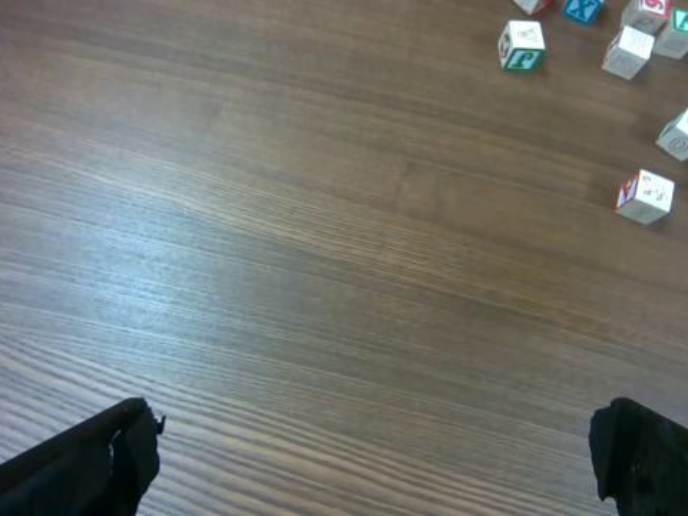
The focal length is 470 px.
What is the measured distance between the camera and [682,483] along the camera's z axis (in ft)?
0.221

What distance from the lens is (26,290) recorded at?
34.7 cm

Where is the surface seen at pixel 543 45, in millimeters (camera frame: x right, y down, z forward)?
(180, -191, 402)

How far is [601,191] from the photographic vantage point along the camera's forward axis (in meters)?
0.390

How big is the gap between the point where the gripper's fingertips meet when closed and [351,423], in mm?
243

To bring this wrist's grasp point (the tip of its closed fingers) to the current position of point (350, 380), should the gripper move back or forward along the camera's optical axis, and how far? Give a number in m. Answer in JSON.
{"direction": "forward", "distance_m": 0.238}

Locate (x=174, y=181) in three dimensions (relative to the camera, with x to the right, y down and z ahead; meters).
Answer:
(-0.133, -0.061, 0.379)

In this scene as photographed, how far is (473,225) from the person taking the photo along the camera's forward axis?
37.5 cm

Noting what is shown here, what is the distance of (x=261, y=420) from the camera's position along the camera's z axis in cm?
32.3

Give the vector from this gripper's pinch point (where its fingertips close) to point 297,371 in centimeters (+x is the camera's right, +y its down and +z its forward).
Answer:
(-3.9, 4.7, 23.9)

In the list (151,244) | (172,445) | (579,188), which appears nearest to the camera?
(172,445)

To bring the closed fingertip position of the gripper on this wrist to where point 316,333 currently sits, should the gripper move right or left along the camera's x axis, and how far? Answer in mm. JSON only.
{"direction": "left", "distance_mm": 27}

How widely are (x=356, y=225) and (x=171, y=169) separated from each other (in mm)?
154

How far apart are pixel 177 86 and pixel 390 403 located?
31.5 centimetres

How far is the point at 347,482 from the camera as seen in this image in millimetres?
312

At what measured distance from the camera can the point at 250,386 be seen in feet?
1.082

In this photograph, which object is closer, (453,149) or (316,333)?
(316,333)

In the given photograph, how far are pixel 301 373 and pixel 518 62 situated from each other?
0.336 metres

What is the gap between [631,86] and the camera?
1.402 ft

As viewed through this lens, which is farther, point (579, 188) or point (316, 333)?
point (579, 188)

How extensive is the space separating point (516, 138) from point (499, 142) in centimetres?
1.7

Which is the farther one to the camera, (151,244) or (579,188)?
(579,188)

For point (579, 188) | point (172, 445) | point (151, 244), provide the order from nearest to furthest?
point (172, 445), point (151, 244), point (579, 188)

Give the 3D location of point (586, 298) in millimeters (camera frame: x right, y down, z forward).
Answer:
(195, 33, 357)

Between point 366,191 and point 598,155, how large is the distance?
21.5 cm

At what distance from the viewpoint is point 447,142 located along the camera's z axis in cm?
40.0

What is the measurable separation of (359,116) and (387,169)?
0.056 m
